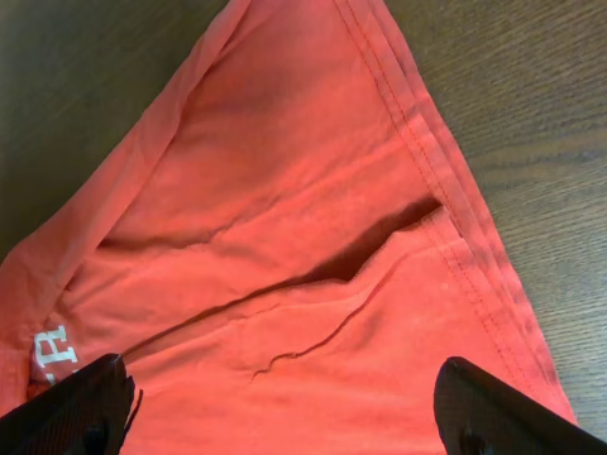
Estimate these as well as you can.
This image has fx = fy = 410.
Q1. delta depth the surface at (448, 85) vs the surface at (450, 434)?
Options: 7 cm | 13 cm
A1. 13 cm

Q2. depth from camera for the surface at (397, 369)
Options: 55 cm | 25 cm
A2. 25 cm

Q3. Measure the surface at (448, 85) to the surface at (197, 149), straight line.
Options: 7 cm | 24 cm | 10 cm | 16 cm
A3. 16 cm

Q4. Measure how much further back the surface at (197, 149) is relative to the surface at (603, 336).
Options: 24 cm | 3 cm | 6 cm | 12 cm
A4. 6 cm

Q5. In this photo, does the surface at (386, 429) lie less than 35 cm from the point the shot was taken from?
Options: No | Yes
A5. Yes

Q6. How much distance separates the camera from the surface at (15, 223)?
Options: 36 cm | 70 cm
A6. 36 cm

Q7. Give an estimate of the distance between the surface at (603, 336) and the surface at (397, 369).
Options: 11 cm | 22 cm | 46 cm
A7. 11 cm

